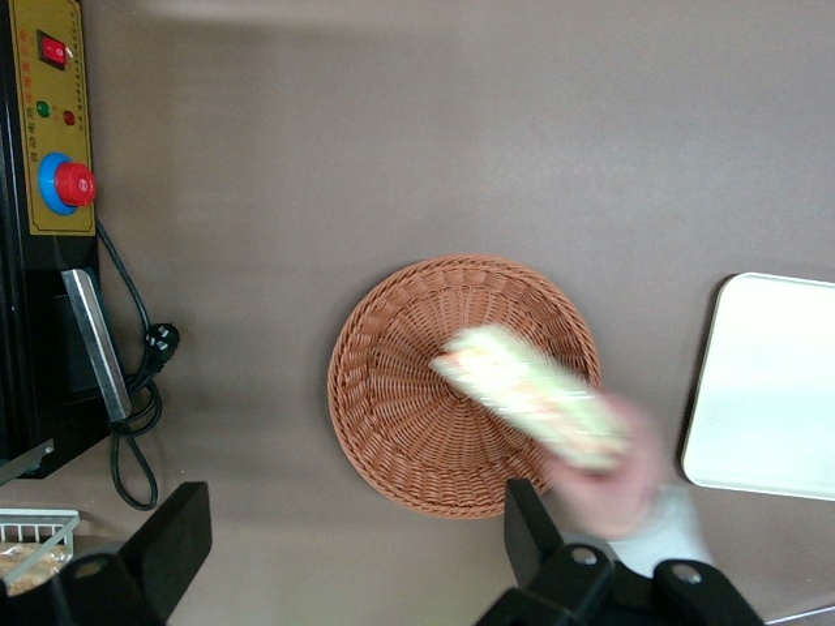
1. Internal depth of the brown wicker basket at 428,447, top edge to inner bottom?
0.047m
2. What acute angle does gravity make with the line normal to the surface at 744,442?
0 deg
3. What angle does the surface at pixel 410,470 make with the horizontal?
48 deg
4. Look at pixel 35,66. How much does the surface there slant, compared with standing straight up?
4 deg
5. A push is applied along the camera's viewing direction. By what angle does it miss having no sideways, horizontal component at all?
8 deg
